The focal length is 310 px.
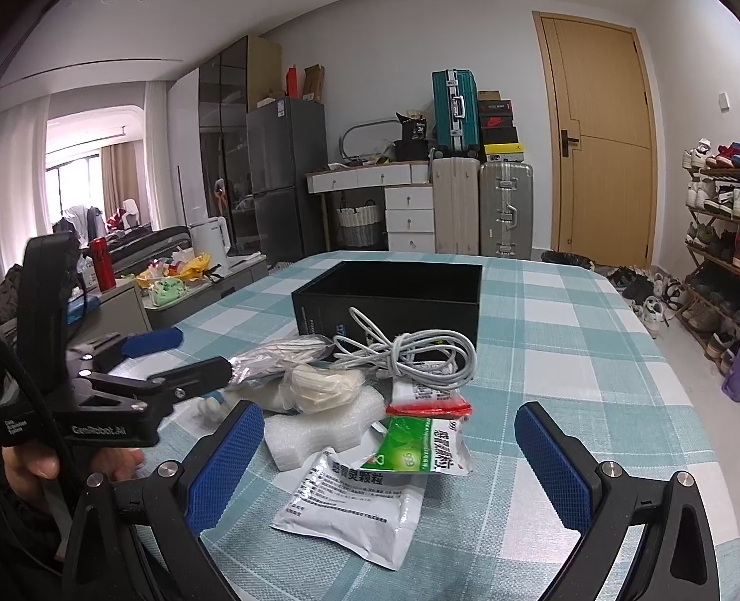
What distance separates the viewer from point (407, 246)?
2.139 meters

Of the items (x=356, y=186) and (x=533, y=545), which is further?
(x=356, y=186)

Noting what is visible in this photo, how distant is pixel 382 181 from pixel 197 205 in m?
2.182

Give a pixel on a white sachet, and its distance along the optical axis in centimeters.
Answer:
[351, 503], 14.4 centimeters

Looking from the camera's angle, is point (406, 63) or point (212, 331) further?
point (406, 63)

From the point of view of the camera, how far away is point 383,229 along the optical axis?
2294mm

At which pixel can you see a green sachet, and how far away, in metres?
(420, 448), 0.158 metres

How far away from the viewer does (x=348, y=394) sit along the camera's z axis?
0.195m

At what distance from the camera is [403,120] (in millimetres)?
1866

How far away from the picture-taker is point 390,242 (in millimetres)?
2177

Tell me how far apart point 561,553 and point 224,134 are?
3333mm

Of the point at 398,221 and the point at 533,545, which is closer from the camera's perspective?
the point at 533,545

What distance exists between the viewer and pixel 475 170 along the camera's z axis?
5.653 ft

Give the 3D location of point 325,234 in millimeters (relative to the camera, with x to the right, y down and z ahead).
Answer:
(-387, -572, 2574)

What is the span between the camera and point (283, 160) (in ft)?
7.380

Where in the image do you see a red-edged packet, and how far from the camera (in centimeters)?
(428, 398), 21.2 centimeters

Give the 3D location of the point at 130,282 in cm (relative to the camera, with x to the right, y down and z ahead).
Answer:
(-67.0, -6.3, 65.6)

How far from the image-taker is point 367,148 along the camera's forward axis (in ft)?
7.650

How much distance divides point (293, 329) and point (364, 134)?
2390 millimetres

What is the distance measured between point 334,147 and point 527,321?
262.1 centimetres
